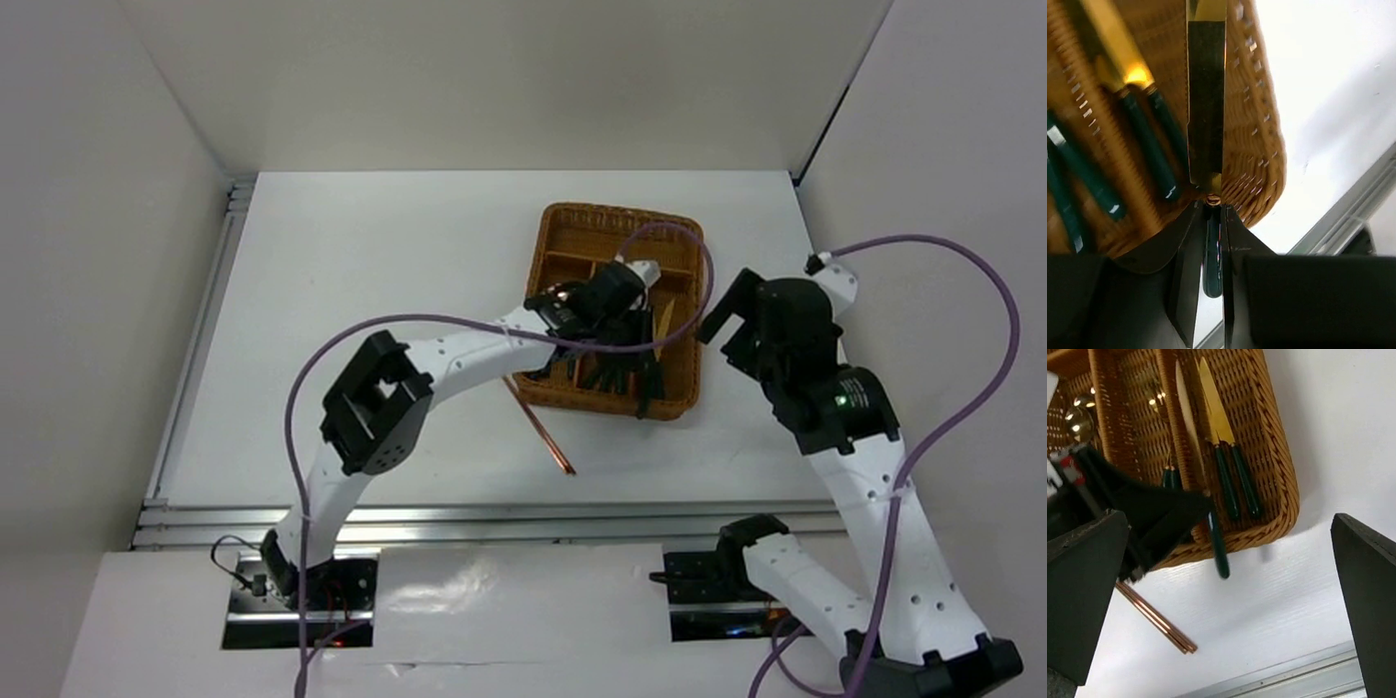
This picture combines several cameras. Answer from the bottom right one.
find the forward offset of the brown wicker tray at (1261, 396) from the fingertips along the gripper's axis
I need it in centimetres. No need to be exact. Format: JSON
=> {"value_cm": 19}
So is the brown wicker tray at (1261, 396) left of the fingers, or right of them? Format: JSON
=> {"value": "right"}
